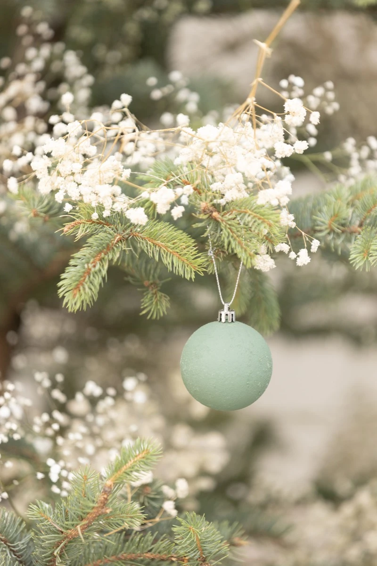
What is the distance between the pine branch near (90, 269) and the silver hanging string near (217, 275), measured point to point? Reply in plain English. Looks like 94 millimeters.
Please, the length of the green christmas ornament near (226, 360)? Reply in plain English. Somewhere around 115 millimeters.
How much is the width of the silver hanging string near (217, 275)? Reply in plain English. Best guess: 18 millimeters.
